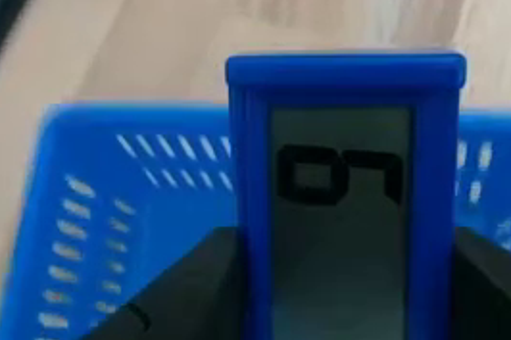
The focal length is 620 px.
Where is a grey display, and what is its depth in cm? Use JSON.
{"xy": [340, 148], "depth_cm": 9.1}
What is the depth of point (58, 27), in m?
0.276
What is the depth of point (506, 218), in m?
0.186
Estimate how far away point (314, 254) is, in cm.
9.6
